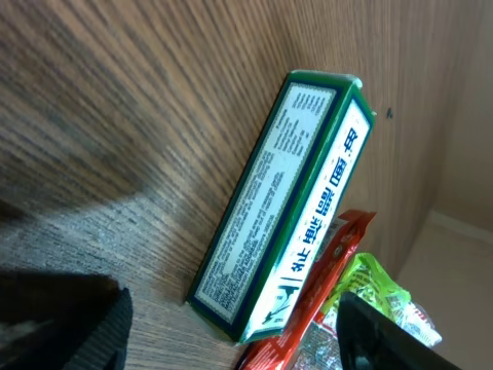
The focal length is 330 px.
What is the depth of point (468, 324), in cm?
69.7
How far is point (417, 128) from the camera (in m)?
0.34
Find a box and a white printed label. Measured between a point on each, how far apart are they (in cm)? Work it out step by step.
Box: at (247, 287), depth ≈ 11.2 cm
White printed label: at (243, 239), depth ≈ 11.6 cm
Gap across the image ≈ 1.5 cm
Depth gap = 11.6 − 11.2 = 0.4 cm
Distance = √(gap across the image² + depth gap²) = √(1.5² + 0.4²) = 1.6 cm
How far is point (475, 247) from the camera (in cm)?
75.4
